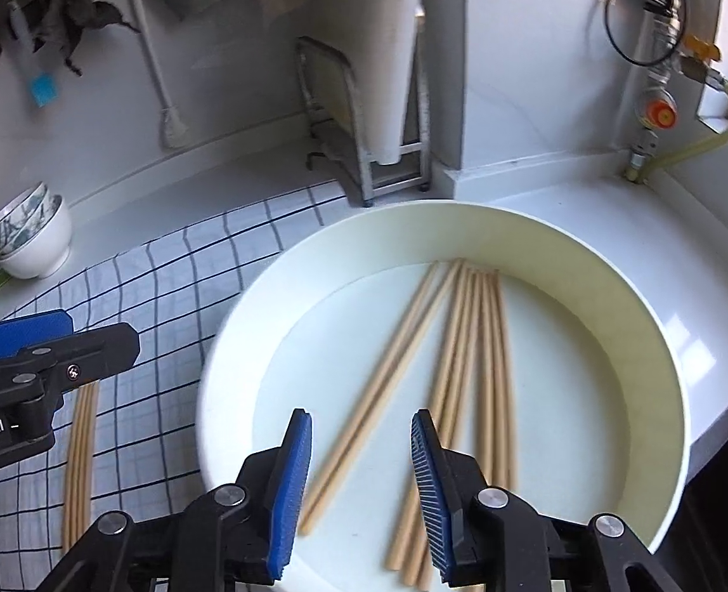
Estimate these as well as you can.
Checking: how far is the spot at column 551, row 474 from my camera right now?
Approx. 0.202 m.

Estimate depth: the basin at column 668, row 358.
Approx. 0.186 m.

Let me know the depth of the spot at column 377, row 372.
Approx. 0.257 m.

